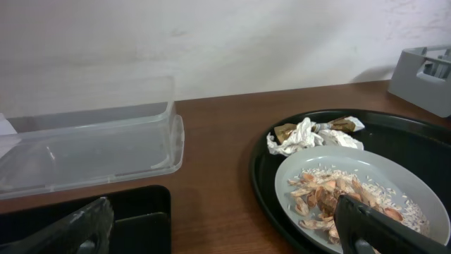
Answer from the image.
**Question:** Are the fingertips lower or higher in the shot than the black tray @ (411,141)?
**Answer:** In the shot, the fingertips appear lower than the black tray @ (411,141).

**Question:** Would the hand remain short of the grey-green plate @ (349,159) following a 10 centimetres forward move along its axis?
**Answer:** Yes

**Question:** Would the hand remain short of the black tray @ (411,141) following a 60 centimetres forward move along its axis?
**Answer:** No

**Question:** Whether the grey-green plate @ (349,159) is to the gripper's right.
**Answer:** Yes

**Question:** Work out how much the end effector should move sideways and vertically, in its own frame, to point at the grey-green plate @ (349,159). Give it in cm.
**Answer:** It's 18.9 centimetres right and 12.4 centimetres down in the gripper's frame.

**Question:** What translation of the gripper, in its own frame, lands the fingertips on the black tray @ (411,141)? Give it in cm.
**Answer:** In the end effector's own frame, reaching the black tray @ (411,141) takes a move of 32.5 centimetres right, 12.5 centimetres down and 27.6 centimetres forward.

